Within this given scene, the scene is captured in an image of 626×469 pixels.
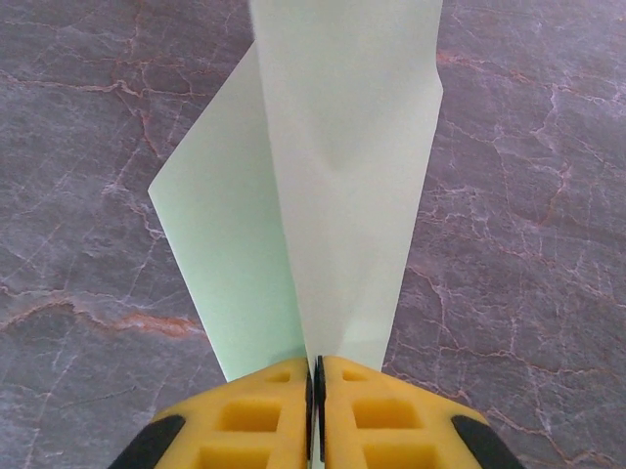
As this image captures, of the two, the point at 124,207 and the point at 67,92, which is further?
the point at 67,92

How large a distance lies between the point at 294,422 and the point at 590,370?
0.11 meters

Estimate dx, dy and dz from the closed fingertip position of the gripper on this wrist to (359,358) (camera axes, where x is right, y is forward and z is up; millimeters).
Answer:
(12, 20, -3)

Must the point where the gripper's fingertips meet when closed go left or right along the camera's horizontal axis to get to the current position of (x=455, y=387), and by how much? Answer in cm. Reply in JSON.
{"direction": "right", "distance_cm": 4.1}

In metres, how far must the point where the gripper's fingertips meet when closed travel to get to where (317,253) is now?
0.04

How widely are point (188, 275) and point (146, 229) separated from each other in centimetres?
2.2

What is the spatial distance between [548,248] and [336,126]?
0.311 ft

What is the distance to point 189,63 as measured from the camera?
0.17m

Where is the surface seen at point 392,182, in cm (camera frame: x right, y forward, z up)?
(2.9, 14.7, 1.9)

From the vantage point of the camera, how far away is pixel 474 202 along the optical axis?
151 millimetres

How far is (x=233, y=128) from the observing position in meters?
0.15

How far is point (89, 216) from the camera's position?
0.13 metres

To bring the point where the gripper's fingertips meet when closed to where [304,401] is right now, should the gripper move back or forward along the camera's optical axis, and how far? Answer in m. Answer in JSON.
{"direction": "back", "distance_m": 0.024}

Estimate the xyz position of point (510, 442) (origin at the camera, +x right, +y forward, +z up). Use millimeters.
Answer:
(55, 108, -60)

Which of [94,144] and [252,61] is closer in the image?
[94,144]

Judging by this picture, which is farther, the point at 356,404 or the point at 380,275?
the point at 380,275

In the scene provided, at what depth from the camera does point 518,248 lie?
5.59 inches

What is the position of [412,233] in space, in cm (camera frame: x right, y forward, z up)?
(3.5, 14.0, -0.1)

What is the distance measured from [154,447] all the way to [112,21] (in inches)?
7.67

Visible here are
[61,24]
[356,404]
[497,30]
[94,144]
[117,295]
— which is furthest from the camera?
[497,30]

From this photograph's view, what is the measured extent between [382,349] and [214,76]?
13.4 cm

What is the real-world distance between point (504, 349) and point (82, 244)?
14.0cm

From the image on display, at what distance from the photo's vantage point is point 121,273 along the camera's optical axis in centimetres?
11.9

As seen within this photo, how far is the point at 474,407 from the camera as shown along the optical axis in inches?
4.39

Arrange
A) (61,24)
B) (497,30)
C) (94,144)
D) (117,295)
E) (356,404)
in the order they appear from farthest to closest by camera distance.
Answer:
1. (497,30)
2. (61,24)
3. (94,144)
4. (117,295)
5. (356,404)

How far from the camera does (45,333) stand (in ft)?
0.35

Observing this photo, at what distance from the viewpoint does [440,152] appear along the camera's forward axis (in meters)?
0.16
